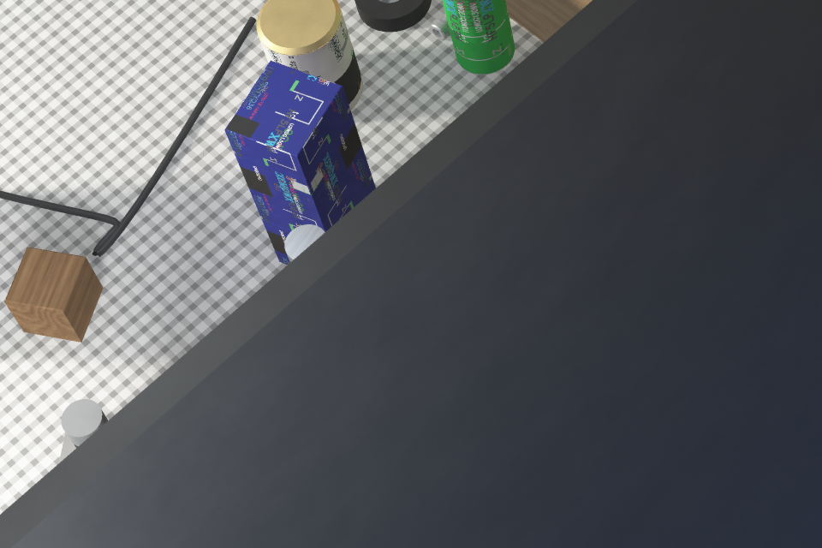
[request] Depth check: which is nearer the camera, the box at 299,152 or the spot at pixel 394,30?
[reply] box at 299,152
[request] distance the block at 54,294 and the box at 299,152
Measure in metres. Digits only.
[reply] 0.28
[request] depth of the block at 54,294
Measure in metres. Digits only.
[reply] 1.78
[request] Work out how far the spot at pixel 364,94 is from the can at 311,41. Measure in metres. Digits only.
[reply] 0.11
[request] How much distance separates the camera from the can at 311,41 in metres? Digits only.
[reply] 1.80
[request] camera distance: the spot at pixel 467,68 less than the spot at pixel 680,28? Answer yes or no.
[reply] No
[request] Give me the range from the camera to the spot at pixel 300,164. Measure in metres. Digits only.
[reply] 1.64
